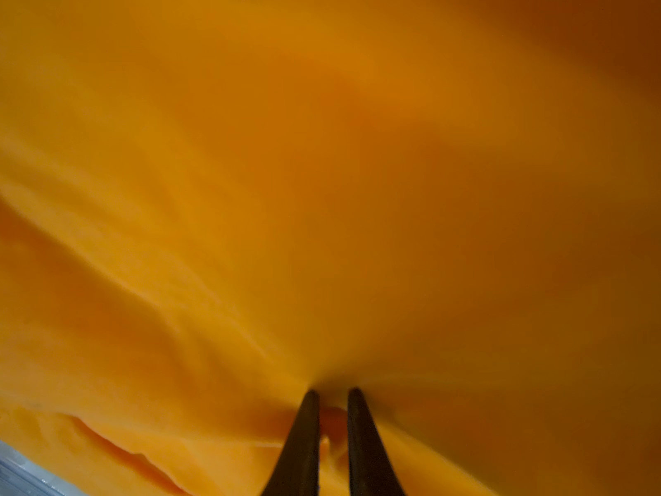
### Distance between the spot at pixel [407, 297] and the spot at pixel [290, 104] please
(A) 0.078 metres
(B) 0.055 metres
(B)

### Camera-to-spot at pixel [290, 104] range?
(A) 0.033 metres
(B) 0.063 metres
(B)

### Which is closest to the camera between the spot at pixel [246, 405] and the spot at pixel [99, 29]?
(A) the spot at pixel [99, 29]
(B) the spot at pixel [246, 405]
(A)

